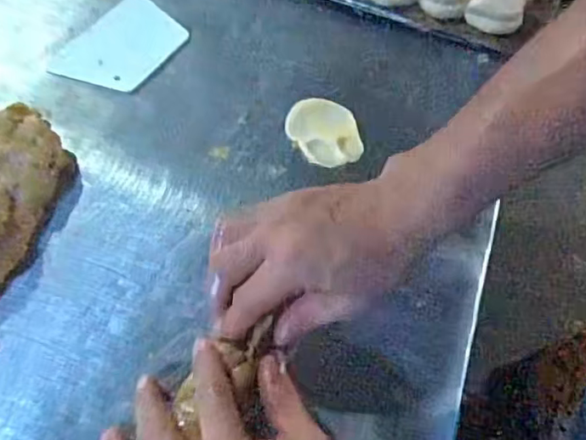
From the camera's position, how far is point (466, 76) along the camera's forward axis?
0.489 metres

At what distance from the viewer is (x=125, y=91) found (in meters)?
0.479

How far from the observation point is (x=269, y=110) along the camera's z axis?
18.66 inches

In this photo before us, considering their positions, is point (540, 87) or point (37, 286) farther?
point (37, 286)

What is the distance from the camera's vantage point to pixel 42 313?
0.394 meters

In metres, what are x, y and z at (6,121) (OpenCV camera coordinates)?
(-0.217, -0.075, 0.423)

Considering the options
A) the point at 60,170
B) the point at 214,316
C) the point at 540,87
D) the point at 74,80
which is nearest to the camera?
the point at 540,87

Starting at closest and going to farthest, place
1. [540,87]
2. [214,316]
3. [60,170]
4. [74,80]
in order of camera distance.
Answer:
[540,87] → [214,316] → [60,170] → [74,80]

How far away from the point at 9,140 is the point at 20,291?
0.111 meters

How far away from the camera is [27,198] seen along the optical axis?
410 millimetres

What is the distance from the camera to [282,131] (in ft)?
1.510

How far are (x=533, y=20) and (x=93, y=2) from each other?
413mm

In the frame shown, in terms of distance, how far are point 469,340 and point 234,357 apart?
0.539 ft

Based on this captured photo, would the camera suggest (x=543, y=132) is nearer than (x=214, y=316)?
Yes

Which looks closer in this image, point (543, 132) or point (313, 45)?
point (543, 132)

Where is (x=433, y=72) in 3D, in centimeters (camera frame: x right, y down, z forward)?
(12.5, -13.2, 49.4)

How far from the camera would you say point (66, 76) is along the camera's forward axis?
18.97 inches

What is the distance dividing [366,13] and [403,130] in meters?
0.137

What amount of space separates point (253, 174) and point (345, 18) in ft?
0.644

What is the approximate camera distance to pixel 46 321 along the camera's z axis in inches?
15.43

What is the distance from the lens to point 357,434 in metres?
0.352

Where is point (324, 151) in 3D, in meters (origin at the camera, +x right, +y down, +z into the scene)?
(0.026, -0.056, 0.454)

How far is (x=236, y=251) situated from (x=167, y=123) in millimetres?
172
